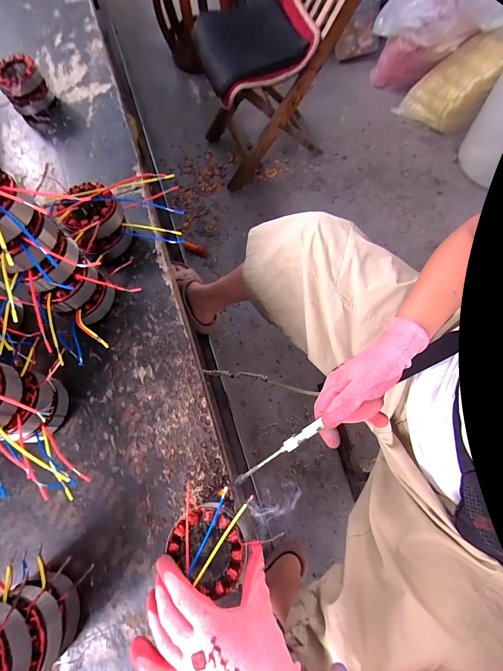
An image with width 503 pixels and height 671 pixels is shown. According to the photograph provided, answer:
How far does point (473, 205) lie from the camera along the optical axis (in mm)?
1123

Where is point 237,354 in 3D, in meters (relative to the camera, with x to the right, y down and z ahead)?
(-0.048, 0.068, 0.978)

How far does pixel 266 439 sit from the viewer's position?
90.5 cm

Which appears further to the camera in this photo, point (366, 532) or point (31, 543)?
point (366, 532)

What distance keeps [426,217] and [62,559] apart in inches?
54.36

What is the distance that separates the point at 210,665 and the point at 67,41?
1.12m

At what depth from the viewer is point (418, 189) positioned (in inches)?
45.37

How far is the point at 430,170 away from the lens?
46.06 inches

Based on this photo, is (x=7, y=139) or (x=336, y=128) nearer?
(x=7, y=139)

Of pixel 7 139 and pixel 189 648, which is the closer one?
pixel 189 648

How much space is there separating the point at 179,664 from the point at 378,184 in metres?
1.39

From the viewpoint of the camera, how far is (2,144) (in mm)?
641

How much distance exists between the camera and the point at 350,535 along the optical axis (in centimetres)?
42.9

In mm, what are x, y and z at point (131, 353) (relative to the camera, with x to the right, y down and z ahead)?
(-176, 28, 431)

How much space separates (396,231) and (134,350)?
3.493ft

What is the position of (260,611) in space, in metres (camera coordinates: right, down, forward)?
(0.008, 0.256, 0.257)

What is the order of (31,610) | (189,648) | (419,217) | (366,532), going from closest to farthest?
(189,648) → (31,610) → (366,532) → (419,217)

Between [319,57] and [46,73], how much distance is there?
27.91 inches

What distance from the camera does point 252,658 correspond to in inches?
8.98

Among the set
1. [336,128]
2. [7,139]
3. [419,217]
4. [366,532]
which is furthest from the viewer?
[336,128]

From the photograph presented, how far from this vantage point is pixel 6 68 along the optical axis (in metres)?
0.62

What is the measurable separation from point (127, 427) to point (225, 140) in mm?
1225

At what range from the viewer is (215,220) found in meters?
1.16
